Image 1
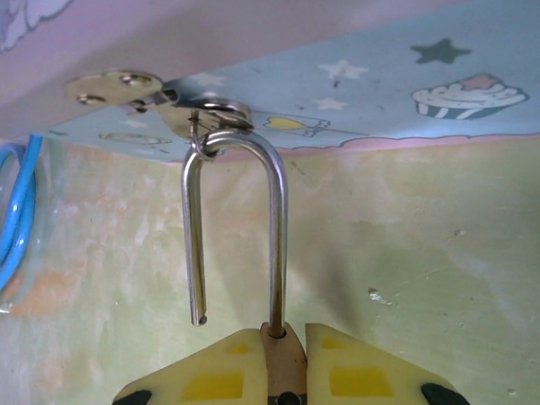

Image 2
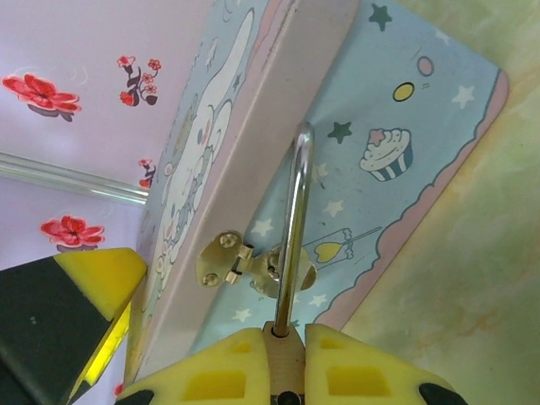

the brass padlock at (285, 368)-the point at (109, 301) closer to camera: the brass padlock at (285, 368)
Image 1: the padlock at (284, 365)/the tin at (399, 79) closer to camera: the tin
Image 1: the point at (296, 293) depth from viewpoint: 4 in
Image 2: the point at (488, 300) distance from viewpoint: 4 in
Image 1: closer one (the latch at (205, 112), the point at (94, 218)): the latch at (205, 112)
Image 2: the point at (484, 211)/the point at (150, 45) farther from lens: the point at (150, 45)
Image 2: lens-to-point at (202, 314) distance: 5 in
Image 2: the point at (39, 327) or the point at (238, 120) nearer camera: the point at (238, 120)
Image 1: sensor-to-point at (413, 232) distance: 4 in
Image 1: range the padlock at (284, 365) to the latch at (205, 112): 2 in
